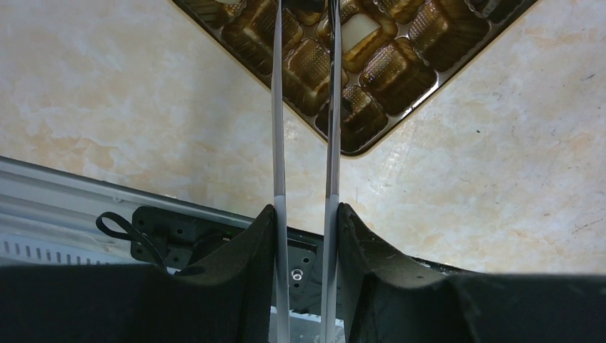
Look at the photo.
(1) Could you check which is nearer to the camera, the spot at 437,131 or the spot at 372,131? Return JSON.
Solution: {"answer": "spot at 372,131"}
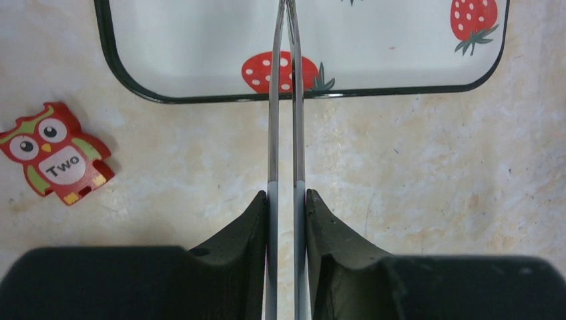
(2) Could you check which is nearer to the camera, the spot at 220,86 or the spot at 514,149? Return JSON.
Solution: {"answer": "spot at 220,86"}
